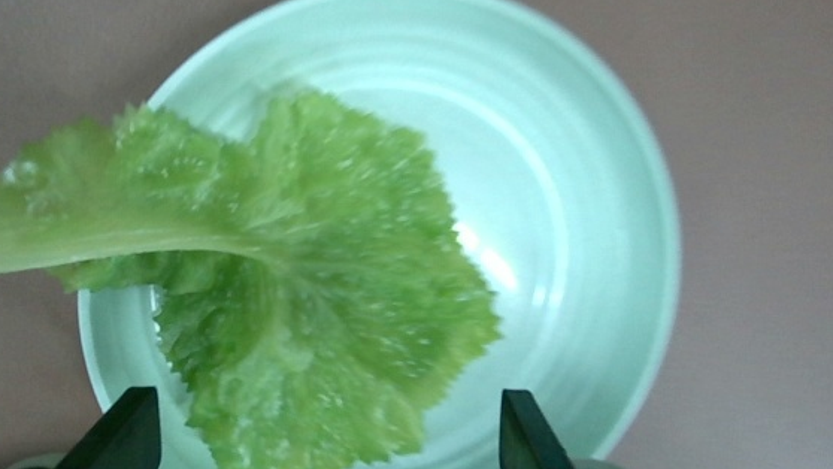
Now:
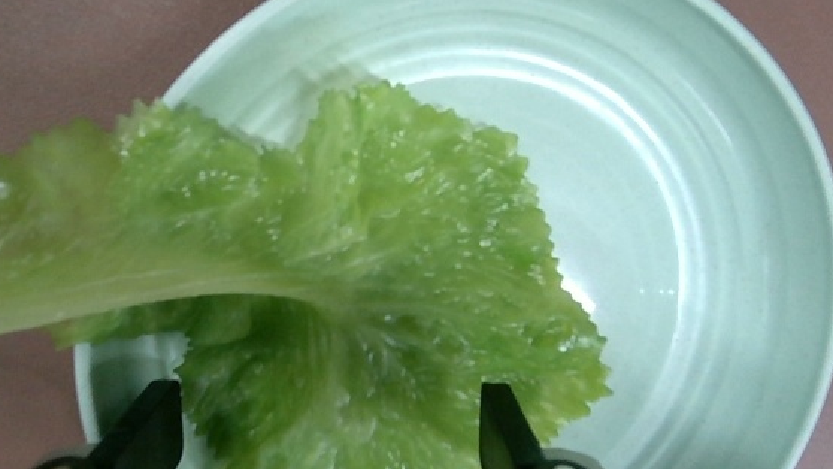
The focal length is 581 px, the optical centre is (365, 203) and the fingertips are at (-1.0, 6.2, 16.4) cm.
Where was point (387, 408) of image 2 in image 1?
[323, 348]
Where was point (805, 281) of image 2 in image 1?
[649, 249]
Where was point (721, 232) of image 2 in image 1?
[589, 211]
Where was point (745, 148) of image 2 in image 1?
[602, 145]
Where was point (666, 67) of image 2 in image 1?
[538, 84]
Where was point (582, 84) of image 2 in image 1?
[475, 96]
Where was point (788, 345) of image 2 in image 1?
[640, 299]
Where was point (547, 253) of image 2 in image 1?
[449, 226]
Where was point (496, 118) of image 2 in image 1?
[409, 119]
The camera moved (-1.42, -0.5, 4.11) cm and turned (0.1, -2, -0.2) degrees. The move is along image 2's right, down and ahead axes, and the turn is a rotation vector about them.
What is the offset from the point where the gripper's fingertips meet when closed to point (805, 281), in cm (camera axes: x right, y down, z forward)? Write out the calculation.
Same point in image 1: (649, 249)
Lens distortion: small
Without the rotation = (649, 249) rotated by (-0.1, 2, 0.2) degrees = (674, 252)
Parallax in x = 674 - 805 = -131 px
Pixels from centre = 674 - 365 = 309 px
Depth = (focal length * move right - pixels from centre * move ahead) / parallax = (581 * (-1.42) - 309 * 4.11) / (-131) = (-825.02 - 1269.99) / (-131) = -2095.01 / (-131) = 16.0 cm
Right of the camera ~ 12.3 cm
Down from the camera ~ 2.2 cm
From the fingertips = (right, down, depth) - fingertips = (12.3, 2.2, 16.0) - (-1.0, 6.2, 16.4) = (13.3, -4.0, -0.4) cm
Is that point where the fingertips would close? no
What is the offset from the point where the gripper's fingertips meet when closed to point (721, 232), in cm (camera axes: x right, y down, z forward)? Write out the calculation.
Same point in image 1: (589, 211)
Lens distortion: small
Without the rotation = (589, 211) rotated by (-0.1, 2, 0.2) degrees = (613, 213)
Parallax in x = 613 - 721 = -108 px
Pixels from centre = 613 - 365 = 248 px
Depth = (focal length * move right - pixels from centre * move ahead) / parallax = (581 * (-1.42) - 248 * 4.11) / (-108) = (-825.02 - 1019.28) / (-108) = -1844.3 / (-108) = 17.1 cm
Right of the camera = (x - centre x) * depth / focal length = (721 - 365) * 17.1 / 581 = 10.5 cm
Down from the camera = (y - centre y) * depth / focal length = (232 - 203) * 17.1 / 581 = 0.9 cm
From the fingertips = (right, down, depth) - fingertips = (10.5, 0.9, 17.1) - (-1.0, 6.2, 16.4) = (11.5, -5.3, 0.7) cm
Is that point where the fingertips would close? no
